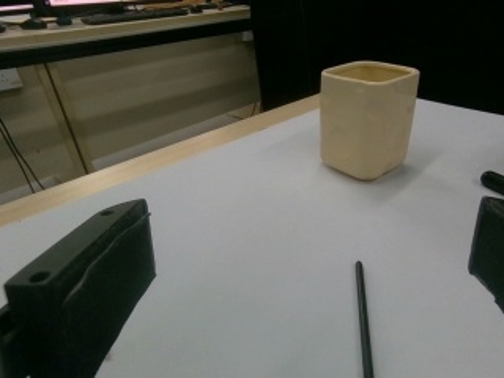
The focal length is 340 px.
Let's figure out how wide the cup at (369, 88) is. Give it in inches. 3.8 in.
